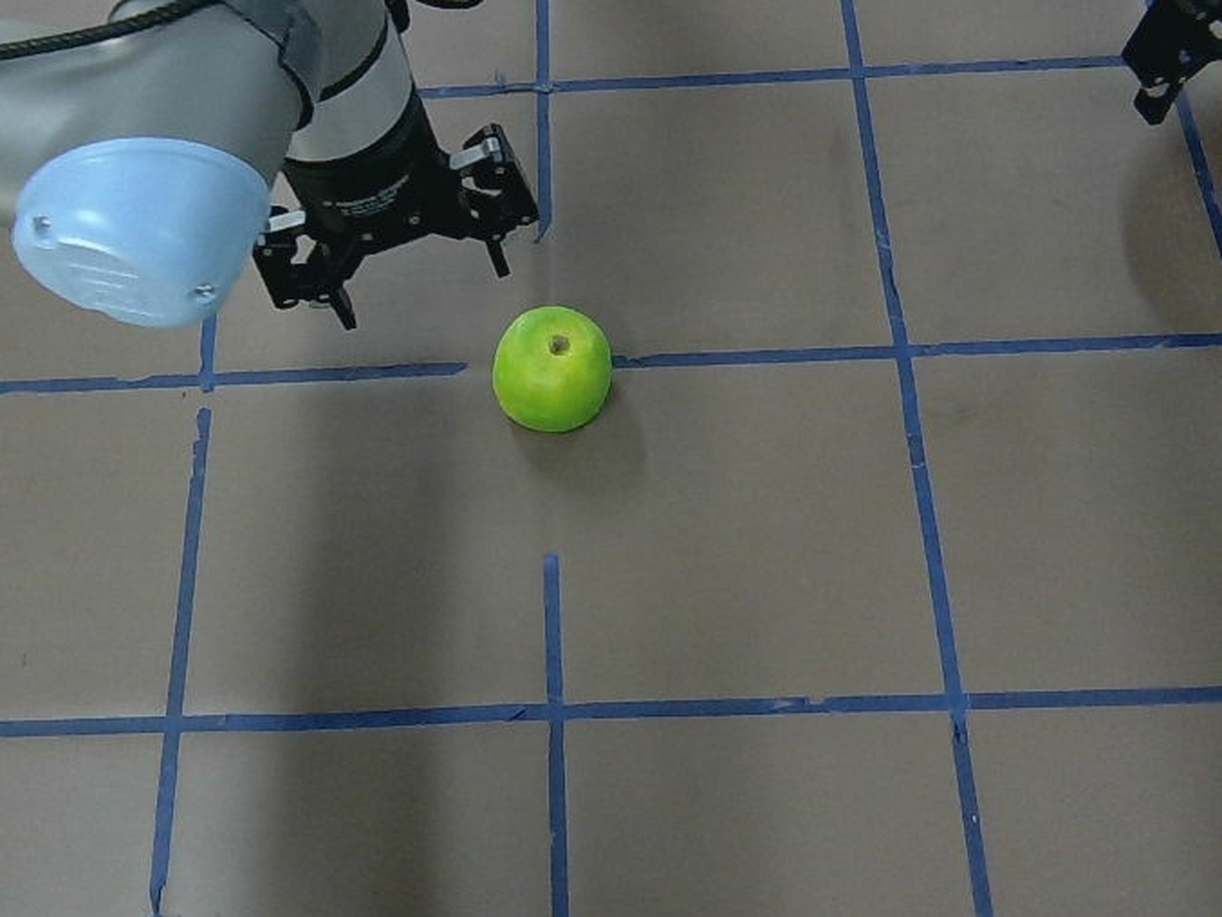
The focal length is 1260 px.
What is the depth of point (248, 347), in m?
0.902
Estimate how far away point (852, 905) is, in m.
0.734
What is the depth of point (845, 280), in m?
0.901
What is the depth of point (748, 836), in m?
0.748
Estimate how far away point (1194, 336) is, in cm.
86.7
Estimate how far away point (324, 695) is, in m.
0.797
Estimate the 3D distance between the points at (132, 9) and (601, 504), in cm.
48.9
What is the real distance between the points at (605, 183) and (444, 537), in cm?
29.7
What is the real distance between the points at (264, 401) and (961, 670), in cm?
49.3
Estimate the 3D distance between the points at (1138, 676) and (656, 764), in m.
0.301
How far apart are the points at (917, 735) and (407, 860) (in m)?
0.318
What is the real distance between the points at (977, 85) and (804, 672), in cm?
47.3
